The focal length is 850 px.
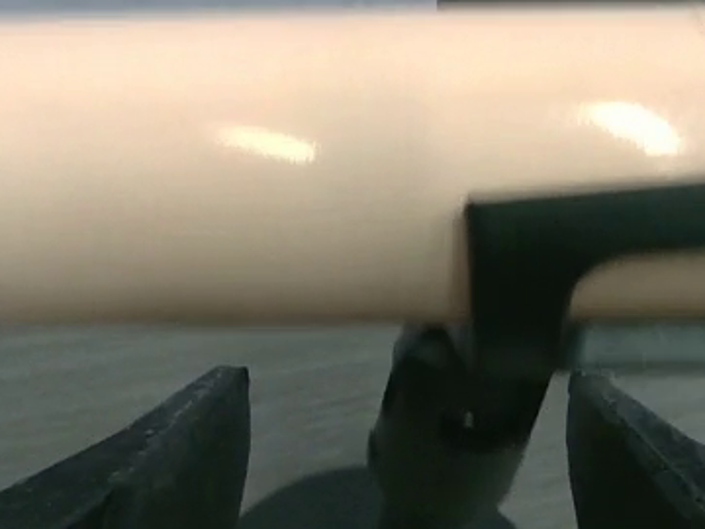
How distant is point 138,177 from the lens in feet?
0.235

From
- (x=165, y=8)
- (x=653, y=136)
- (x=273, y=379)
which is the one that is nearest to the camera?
(x=653, y=136)

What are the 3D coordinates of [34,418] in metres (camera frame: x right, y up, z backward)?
(-0.101, -0.049, -0.278)

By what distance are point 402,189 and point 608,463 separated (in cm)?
5.6

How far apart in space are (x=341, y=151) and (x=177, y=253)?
0.65 inches

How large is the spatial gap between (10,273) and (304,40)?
32 mm

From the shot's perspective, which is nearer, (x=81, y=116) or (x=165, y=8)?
(x=81, y=116)

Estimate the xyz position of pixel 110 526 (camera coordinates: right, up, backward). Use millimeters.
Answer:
(-23, -25, -82)

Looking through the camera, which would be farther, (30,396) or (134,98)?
(30,396)

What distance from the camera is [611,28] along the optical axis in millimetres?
74

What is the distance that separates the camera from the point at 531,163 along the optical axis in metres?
0.071

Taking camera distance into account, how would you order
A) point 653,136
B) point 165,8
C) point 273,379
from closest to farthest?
point 653,136, point 165,8, point 273,379

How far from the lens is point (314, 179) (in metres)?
0.072

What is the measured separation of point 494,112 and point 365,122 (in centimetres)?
1.1

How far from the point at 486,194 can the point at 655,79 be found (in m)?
0.018

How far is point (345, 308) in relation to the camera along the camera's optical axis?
0.080 m

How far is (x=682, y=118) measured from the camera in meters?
0.071

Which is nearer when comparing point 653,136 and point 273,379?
point 653,136

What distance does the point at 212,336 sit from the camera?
0.993 ft

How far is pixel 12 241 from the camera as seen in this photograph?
72 mm

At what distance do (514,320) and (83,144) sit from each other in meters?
0.040

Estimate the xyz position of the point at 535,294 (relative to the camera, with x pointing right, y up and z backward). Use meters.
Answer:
(0.017, -0.003, -0.076)

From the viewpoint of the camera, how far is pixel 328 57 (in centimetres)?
7.4
